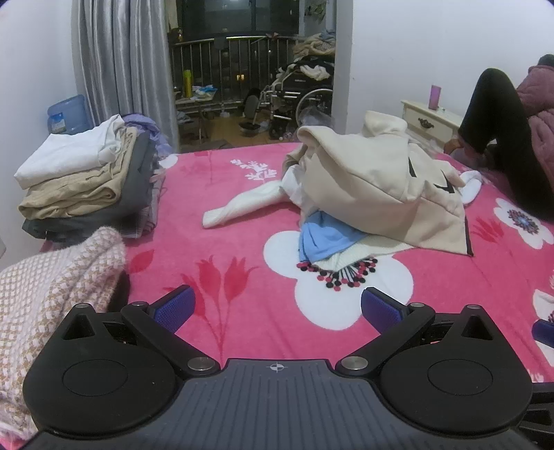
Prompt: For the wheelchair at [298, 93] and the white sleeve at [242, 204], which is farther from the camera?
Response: wheelchair

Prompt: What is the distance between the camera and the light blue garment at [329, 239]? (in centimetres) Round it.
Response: 40

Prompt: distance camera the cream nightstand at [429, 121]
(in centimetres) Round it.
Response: 124

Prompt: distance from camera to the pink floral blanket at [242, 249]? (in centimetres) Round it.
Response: 41

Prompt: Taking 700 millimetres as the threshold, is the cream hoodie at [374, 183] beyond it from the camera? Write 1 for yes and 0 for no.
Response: 0

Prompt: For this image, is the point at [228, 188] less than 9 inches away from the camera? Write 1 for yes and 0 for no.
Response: 0

